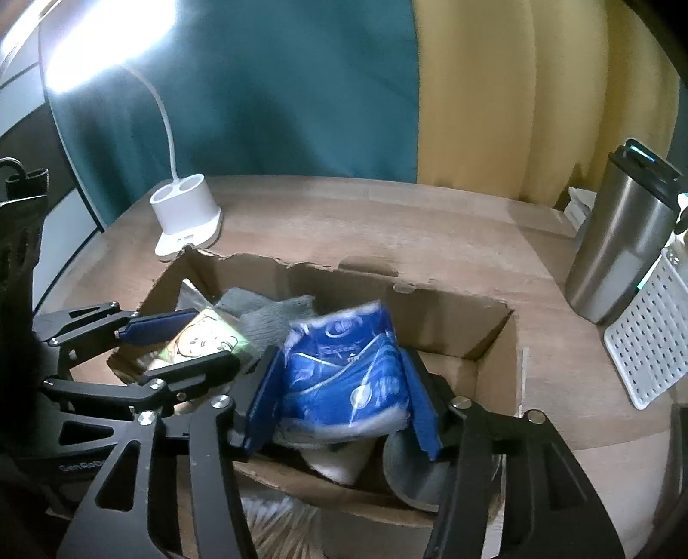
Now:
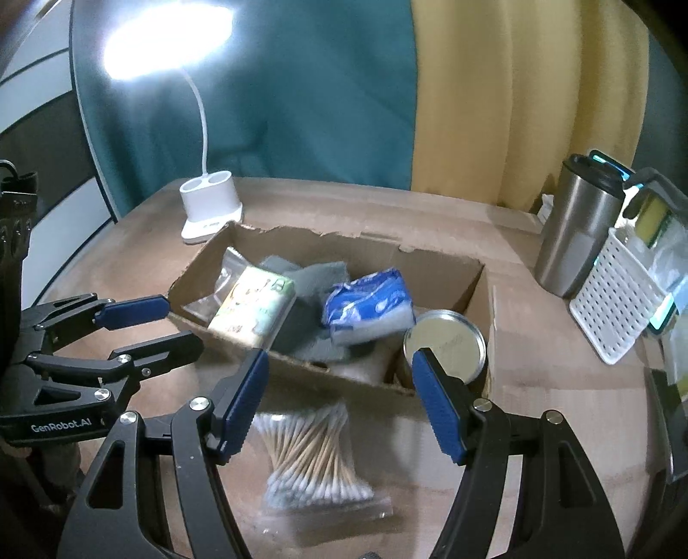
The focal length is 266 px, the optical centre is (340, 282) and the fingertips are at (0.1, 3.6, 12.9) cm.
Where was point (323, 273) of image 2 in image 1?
[285, 313]
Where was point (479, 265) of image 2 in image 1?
[506, 310]
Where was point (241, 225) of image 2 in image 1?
[199, 249]
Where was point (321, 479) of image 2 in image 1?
out of view
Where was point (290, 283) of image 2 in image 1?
[242, 342]
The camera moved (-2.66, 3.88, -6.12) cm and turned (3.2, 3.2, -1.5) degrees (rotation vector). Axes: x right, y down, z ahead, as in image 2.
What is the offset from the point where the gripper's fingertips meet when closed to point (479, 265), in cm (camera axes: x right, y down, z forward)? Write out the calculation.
Match in image 1: (506, 310)
Lens distortion: large, but it mostly cancels out here
With the camera's turn undone = (506, 310) rotated by (-3.2, -3.2, 1.5) degrees = (486, 328)
Shift in y = 328 - 265 = 63 px
Pixels from centre = 328 - 282 = 46 px
Depth = (focal length × move down - pixels from centre × move ahead) / shift = (266 × 3.88 - 46 × (-6.12)) / 63 = (1032.08 - (-281.52)) / 63 = 1313.6 / 63 = 20.9 cm
Right of the camera ≈ 12.2 cm
Down from the camera ≈ -1.4 cm
Offset = (right, down, depth) - fingertips = (12.2, -1.4, 20.9) - (0.1, 3.6, 12.9) = (12.1, -5.0, 8.0) cm
Between the fingers? no
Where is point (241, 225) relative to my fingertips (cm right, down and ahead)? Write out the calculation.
Match in image 1: (199, 249)
Lens distortion: too large to triangulate
Depth ≈ 25.9 cm
Right of the camera ≈ -10.2 cm
Down from the camera ≈ -5.9 cm
Offset = (right, down, depth) - fingertips = (-10.2, -5.9, 25.9) - (0.1, 3.6, 12.9) = (-10.3, -9.5, 13.0) cm
Between the fingers? no
